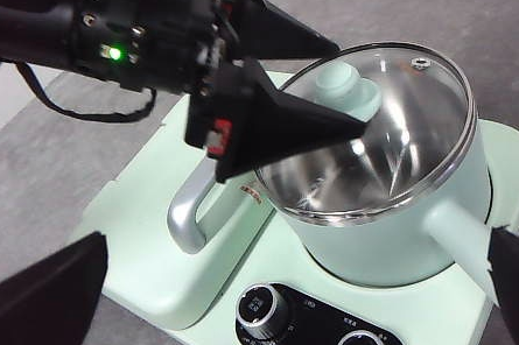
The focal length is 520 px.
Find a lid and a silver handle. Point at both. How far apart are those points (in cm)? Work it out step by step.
Lid: pixel (377, 79), depth ≈ 37.4 cm
Silver handle: pixel (183, 225), depth ≈ 39.6 cm
Offset in the image plane ≈ 17.9 cm
Depth offset = 39.6 - 37.4 = 2.2 cm
Total distance = √(offset in the image plane² + depth offset²) = √(17.9² + 2.2²) = 18.0 cm
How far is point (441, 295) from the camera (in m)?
0.347
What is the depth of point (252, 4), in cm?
33.7
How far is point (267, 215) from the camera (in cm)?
44.4
